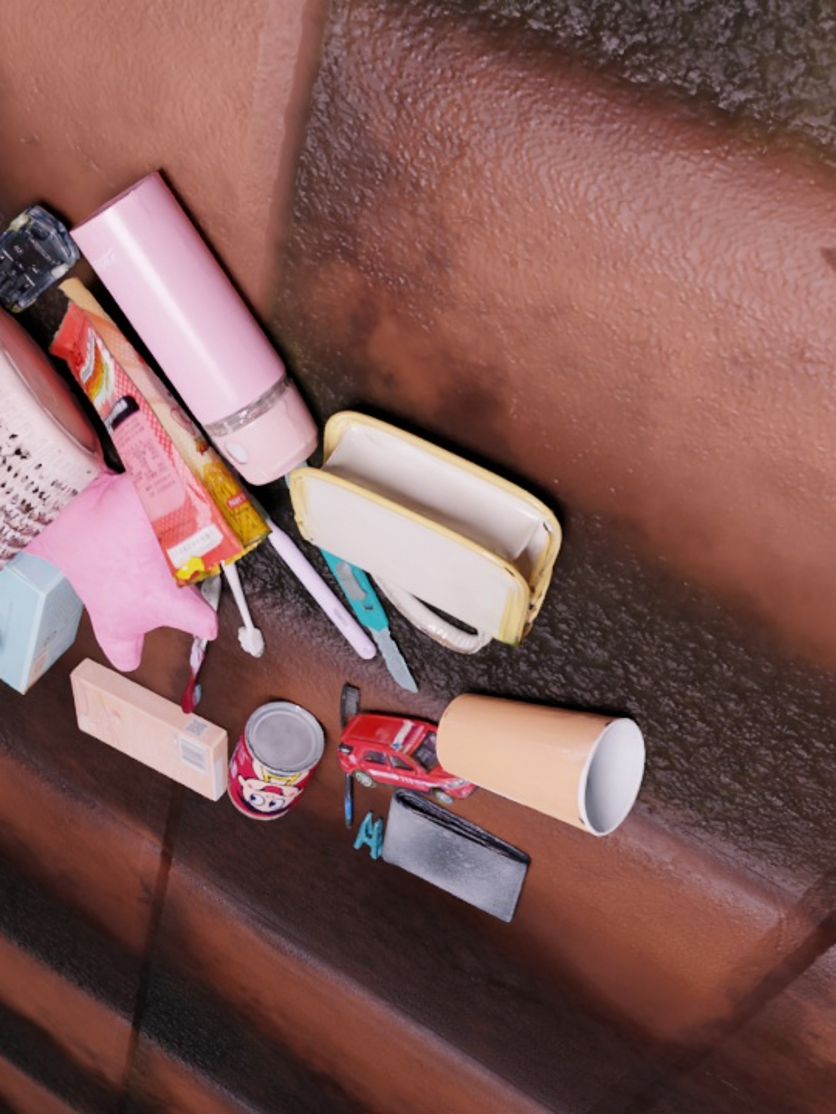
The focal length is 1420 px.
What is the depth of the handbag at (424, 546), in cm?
91.1
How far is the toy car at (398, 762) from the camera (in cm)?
105.7
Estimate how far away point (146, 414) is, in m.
0.92
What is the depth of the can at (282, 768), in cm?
116.7
